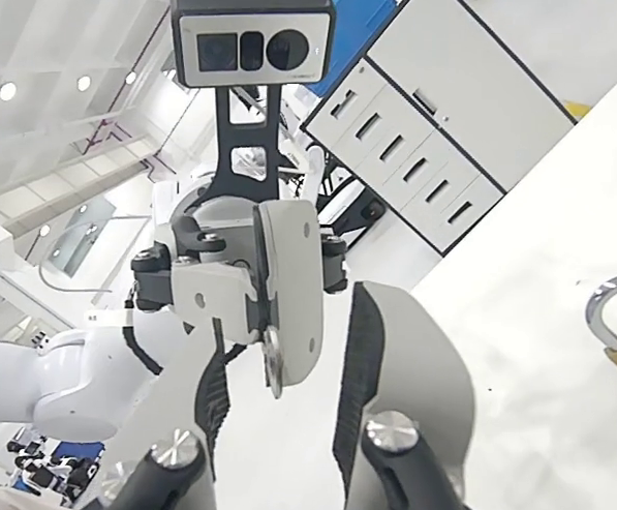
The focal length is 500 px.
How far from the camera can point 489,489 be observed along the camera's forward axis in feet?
0.968

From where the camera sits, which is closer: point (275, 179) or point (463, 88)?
point (275, 179)

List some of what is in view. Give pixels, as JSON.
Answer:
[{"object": "thin silvery key", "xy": [271, 366]}]

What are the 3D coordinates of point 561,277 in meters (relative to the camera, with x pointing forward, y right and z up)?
(0.382, 0.189, -0.017)

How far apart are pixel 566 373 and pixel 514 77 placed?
206.3 cm

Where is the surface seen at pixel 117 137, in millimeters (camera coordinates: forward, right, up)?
(6400, -2457, 1555)

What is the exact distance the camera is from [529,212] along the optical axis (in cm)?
49.2

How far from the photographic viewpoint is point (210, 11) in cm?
20.9

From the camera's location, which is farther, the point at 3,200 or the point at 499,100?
the point at 3,200

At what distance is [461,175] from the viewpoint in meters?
2.270

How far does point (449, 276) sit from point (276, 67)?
14.91 inches

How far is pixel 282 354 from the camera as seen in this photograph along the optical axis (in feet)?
0.658

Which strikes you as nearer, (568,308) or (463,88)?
(568,308)

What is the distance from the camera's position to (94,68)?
5.789 metres

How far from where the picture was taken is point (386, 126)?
220.6 cm

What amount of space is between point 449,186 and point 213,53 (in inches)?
86.33

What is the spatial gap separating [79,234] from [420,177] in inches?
187.80

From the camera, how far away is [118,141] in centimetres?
642.9
